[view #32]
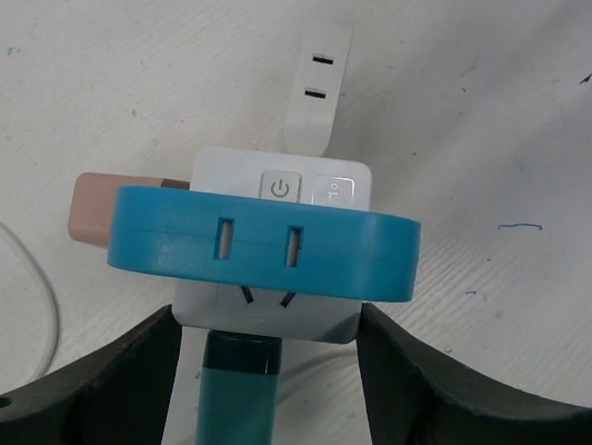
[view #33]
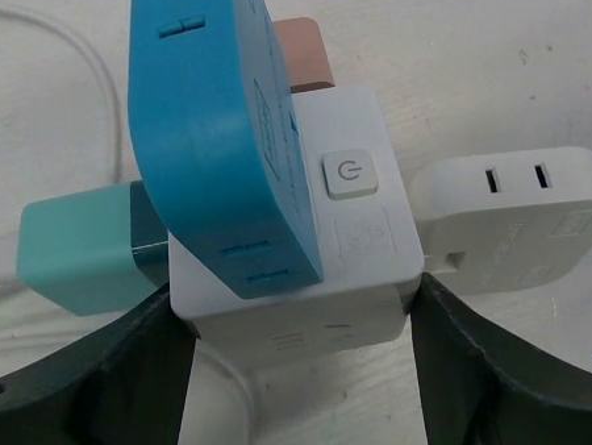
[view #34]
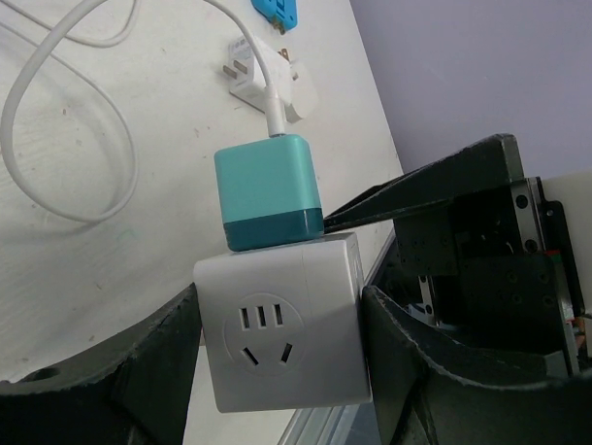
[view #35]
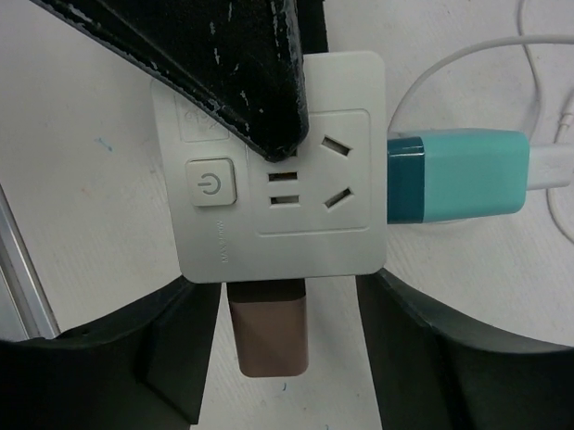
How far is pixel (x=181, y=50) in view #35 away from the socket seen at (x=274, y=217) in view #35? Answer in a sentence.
The Euclidean distance from pixel (x=181, y=50) in view #35 to the socket seen at (x=274, y=217) in view #35 measures 44mm.
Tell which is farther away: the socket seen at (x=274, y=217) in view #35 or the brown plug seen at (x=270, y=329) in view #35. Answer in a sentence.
Measured from the camera, the farther of the socket seen at (x=274, y=217) in view #35 and the brown plug seen at (x=270, y=329) in view #35 is the brown plug.
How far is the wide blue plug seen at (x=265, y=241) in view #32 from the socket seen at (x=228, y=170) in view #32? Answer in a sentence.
The 3D distance between the wide blue plug seen at (x=265, y=241) in view #32 and the socket seen at (x=228, y=170) in view #32 comes to 49mm.
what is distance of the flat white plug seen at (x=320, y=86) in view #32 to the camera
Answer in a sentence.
The picture puts the flat white plug seen at (x=320, y=86) in view #32 at a depth of 150mm.
